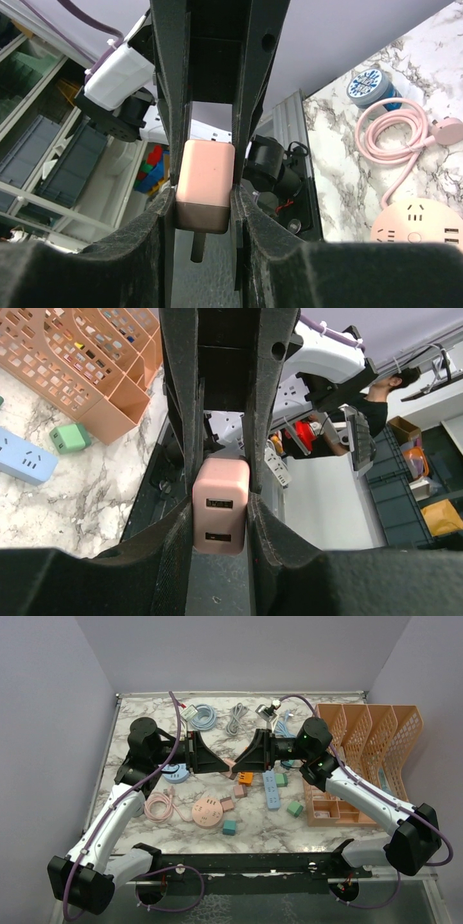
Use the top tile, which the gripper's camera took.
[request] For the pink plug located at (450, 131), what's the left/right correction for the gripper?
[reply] right: 32.4 cm
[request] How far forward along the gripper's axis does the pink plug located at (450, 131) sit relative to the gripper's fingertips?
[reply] 17.9 cm
